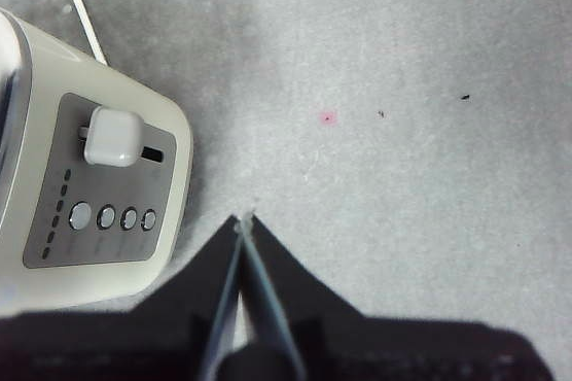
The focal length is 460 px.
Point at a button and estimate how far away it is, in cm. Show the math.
Pixel: (81, 212)
Opposite edges: (80, 202), (80, 229)
Apparent size = 229 − 202 = 27 px
True size ≈ 1.4 cm
Distance from the camera = focal length × true size ÷ apparent size = 460 × 1.4 ÷ 27 = 23.9 cm
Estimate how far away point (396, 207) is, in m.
0.305
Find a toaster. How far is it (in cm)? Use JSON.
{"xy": [51, 161], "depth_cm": 21.8}
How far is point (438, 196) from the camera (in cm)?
29.8
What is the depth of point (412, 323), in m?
0.059
